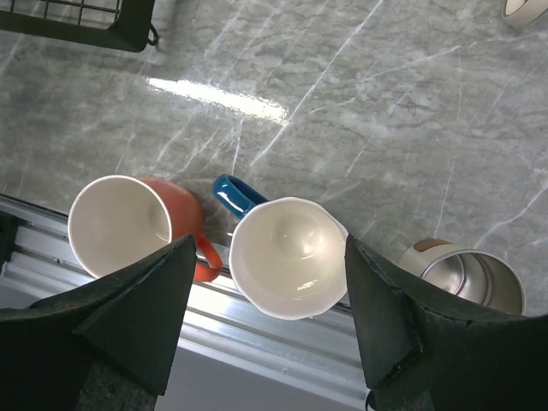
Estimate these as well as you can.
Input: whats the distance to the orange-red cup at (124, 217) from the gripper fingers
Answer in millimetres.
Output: 203 millimeters
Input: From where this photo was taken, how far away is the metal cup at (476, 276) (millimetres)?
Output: 300 millimeters
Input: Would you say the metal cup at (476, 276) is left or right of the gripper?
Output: Right
